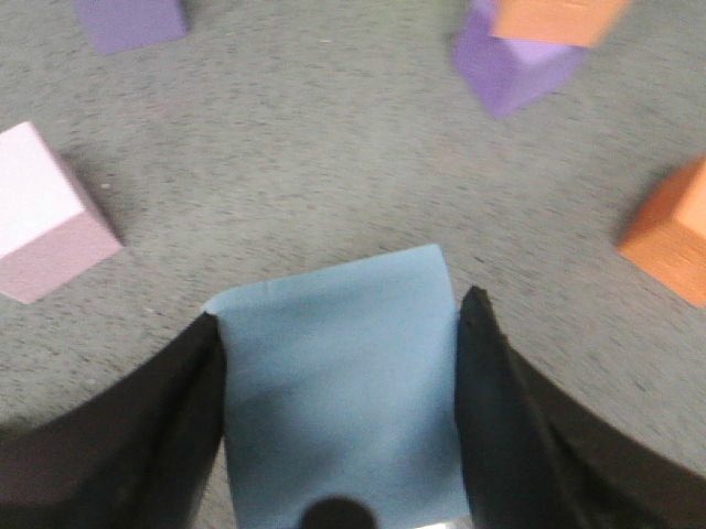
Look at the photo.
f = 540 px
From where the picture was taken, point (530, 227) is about 13.7 in away.
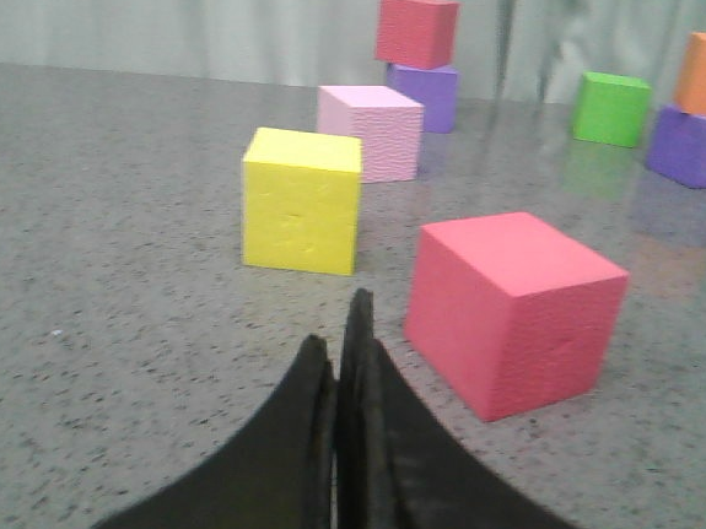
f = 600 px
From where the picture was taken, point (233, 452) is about 3.0 in away.
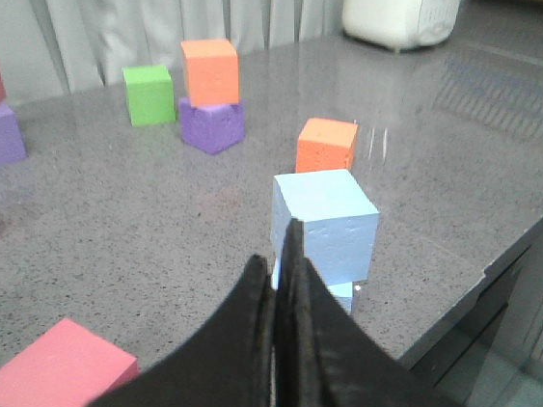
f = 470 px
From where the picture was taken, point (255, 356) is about 3.1 in away.
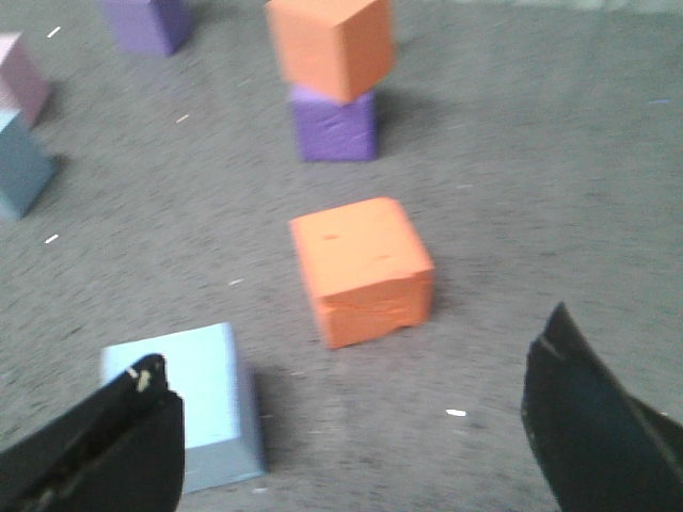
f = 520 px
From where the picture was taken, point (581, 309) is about 13.0 in away.
